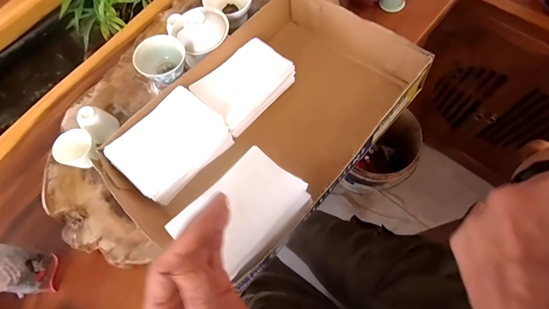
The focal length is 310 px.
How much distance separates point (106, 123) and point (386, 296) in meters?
0.523

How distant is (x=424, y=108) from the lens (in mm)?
1191

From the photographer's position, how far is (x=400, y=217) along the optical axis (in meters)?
1.173

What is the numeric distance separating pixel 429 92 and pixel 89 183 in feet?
3.603

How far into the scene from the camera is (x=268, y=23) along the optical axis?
539mm

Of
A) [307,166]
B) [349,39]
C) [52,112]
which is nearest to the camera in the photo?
[307,166]

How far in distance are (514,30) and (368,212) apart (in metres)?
0.725

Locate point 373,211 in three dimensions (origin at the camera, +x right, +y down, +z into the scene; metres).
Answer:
(0.381, 0.221, 1.192)

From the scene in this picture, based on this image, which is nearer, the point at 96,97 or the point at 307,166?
the point at 307,166

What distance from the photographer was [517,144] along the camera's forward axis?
1.065 metres

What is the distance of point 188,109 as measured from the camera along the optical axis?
17.99 inches

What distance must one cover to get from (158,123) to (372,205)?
0.958 m

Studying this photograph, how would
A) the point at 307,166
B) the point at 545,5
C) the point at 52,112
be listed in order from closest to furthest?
1. the point at 307,166
2. the point at 52,112
3. the point at 545,5

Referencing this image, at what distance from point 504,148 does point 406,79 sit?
0.897 meters

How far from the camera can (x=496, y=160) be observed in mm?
1158

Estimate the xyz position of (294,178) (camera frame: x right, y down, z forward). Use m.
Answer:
(0.023, 0.028, 0.362)

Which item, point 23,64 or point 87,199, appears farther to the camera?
point 23,64

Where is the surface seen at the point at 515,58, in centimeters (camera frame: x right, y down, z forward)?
(60.5, -24.2, 77.7)

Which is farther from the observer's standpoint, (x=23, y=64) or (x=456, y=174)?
(x=456, y=174)

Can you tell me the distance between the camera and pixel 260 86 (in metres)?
0.484

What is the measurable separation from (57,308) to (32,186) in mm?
215

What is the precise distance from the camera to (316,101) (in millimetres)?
506

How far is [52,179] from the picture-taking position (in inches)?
18.91
